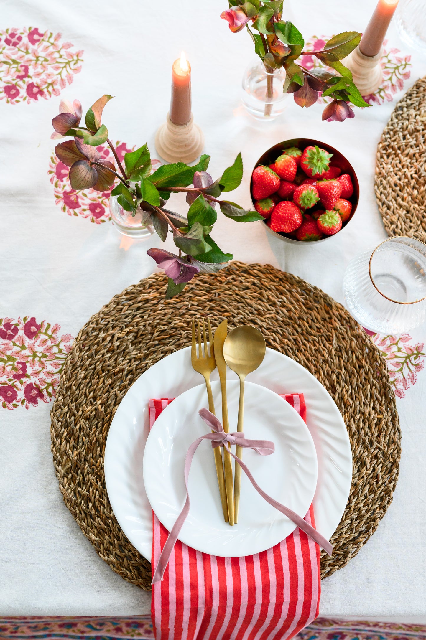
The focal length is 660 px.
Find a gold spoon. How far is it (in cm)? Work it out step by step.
Pixel: (243, 365)
Opposite edges: (235, 522), (245, 324)
Size in the image = √((245 − 235)² + (522 − 324)²) = 198 px
Real size ≈ 21.5 cm
Distance = focal length × real size ÷ size in the image = 660 × 21.5 ÷ 198 = 71.7 cm
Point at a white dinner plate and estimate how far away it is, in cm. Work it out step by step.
Pixel: (185, 379)
Opposite edges: (106, 447), (346, 431)
Size in the image = √((346 − 106)² + (447 − 431)²) = 241 px
Real size ≈ 26.1 cm
Distance = focal length × real size ÷ size in the image = 660 × 26.1 ÷ 241 = 71.5 cm
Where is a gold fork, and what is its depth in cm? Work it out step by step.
Pixel: (206, 370)
Opposite edges: (198, 320), (227, 521)
Size in the image = √((227 − 198)² + (521 − 320)²) = 203 px
Real size ≈ 22.2 cm
Distance = focal length × real size ÷ size in the image = 660 × 22.2 ÷ 203 = 72.2 cm
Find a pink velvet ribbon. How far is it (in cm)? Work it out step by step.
Pixel: (243, 443)
Opposite edges: (154, 572), (274, 450)
Size in the image = √((274 − 154)² + (572 − 450)²) = 171 px
Real size ≈ 17.8 cm
Distance = focal length × real size ÷ size in the image = 660 × 17.8 ÷ 171 = 68.7 cm
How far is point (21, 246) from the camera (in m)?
0.77
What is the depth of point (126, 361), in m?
0.74
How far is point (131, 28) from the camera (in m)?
0.82
